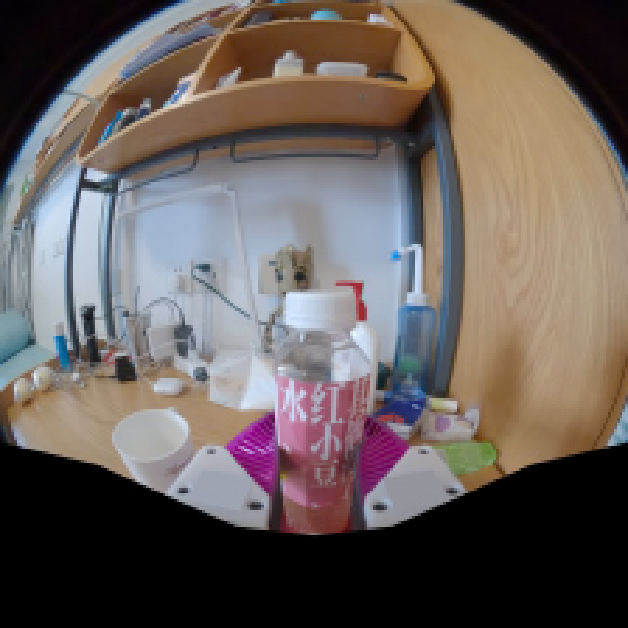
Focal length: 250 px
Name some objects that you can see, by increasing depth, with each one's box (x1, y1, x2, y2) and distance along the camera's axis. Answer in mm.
- white cup: [112, 409, 196, 493], 175 mm
- white wet wipes pack: [421, 407, 479, 443], 274 mm
- blue package: [373, 398, 426, 429], 303 mm
- white red pump bottle: [336, 280, 378, 415], 308 mm
- blue squeeze wash bottle: [390, 244, 435, 398], 363 mm
- white computer mouse: [154, 378, 185, 395], 376 mm
- black power adapter: [115, 353, 137, 381], 377 mm
- black power adapter: [174, 325, 196, 359], 462 mm

